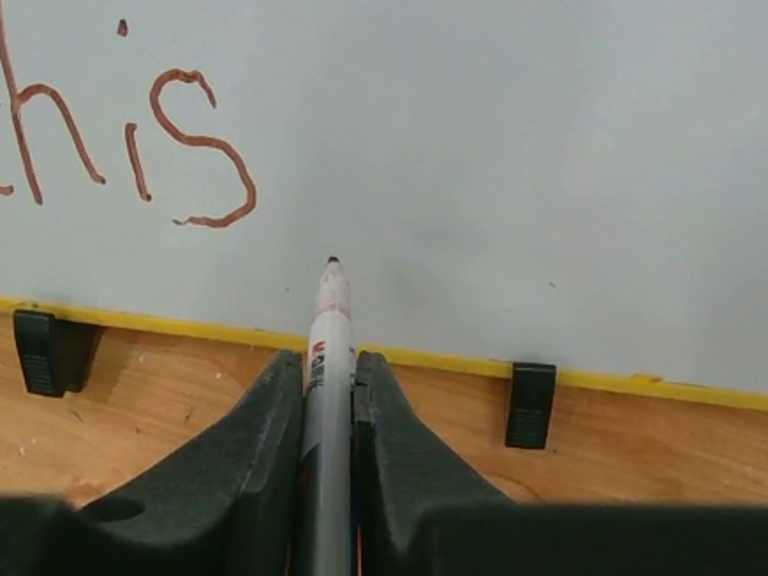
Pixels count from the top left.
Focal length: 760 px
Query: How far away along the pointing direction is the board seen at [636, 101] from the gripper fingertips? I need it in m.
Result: Roughly 0.074 meters.
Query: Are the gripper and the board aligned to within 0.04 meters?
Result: No.
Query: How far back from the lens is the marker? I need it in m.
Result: Roughly 0.132 meters.
